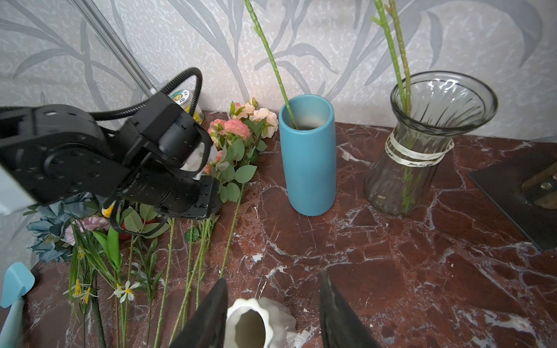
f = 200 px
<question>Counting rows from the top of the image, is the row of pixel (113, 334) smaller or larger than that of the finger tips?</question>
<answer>The row number is larger for pixel (113, 334).</answer>
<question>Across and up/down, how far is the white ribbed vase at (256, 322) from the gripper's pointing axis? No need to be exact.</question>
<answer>Left by 1 inch; down by 5 inches.</answer>
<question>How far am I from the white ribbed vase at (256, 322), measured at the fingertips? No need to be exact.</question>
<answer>5 inches.</answer>
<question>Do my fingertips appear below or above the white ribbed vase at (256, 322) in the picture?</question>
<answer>In the picture, the fingertips are above the white ribbed vase at (256, 322).</answer>
